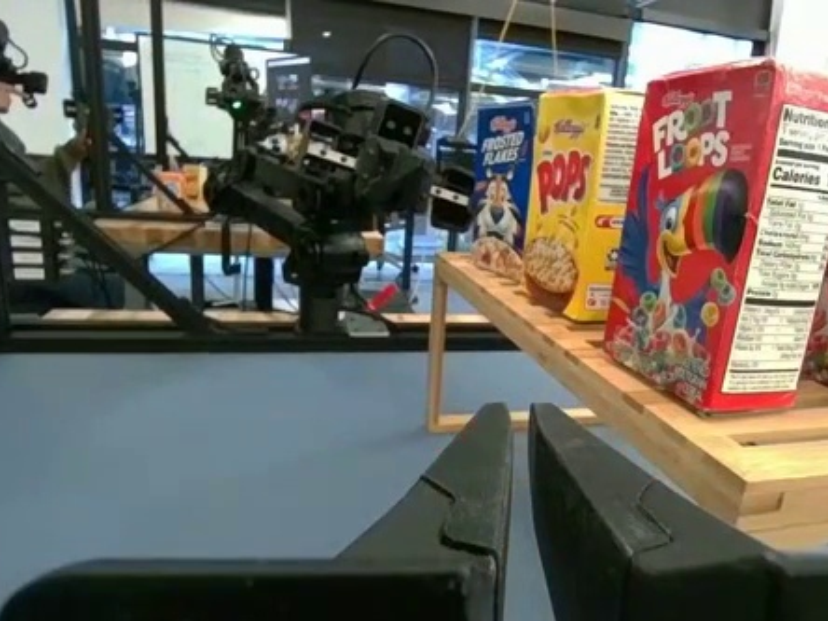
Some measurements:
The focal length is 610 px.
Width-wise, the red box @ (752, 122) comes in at 7.9 cm.
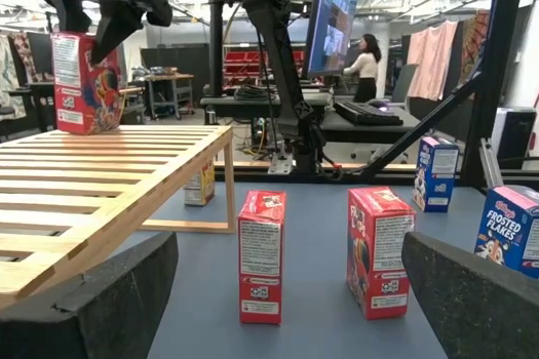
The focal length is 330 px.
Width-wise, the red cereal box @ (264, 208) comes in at 4.0 cm.
